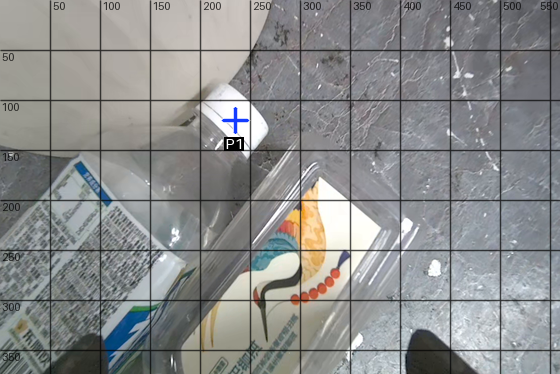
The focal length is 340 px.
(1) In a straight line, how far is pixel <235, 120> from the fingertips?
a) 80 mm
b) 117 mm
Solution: a
